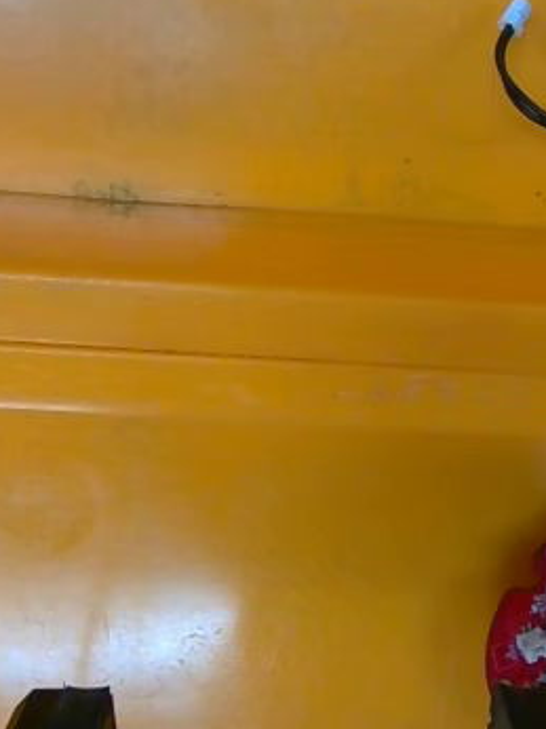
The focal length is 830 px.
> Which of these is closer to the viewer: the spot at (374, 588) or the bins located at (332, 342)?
bins located at (332, 342)
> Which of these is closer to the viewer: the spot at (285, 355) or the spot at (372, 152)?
spot at (285, 355)
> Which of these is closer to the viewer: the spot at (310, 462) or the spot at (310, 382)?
spot at (310, 382)
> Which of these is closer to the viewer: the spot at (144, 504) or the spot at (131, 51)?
spot at (131, 51)
